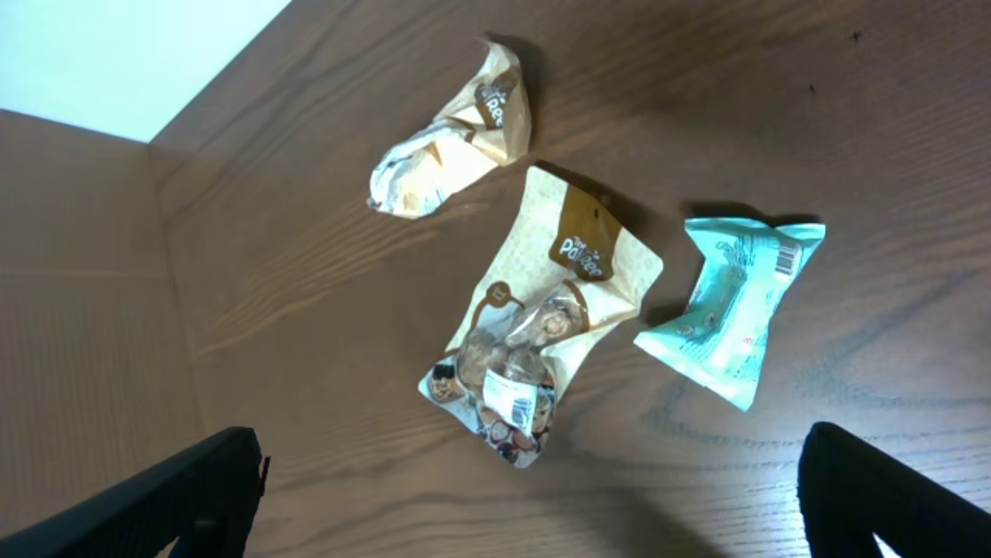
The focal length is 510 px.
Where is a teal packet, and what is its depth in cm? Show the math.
Position in the image: (730, 303)
Endpoints: (689, 378), (758, 220)
Size in pixels = √((758 − 689)² + (378 − 220)²) = 172 px
Real size ≈ 11.4 cm
Distance = focal length × real size / size in pixels = 510 × 11.4 / 172 = 33.8 cm
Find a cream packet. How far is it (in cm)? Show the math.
Position in the image: (442, 140)
Endpoints: (399, 216), (522, 78)
Size in pixels = √((522 − 399)² + (216 − 78)²) = 185 px
Real size ≈ 16.2 cm
Distance = focal length × real size / size in pixels = 510 × 16.2 / 185 = 44.7 cm
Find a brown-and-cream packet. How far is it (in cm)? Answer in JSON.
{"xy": [541, 316], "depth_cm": 39.1}
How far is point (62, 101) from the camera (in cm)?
63.7
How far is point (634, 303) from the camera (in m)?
0.345
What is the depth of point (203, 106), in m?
0.679
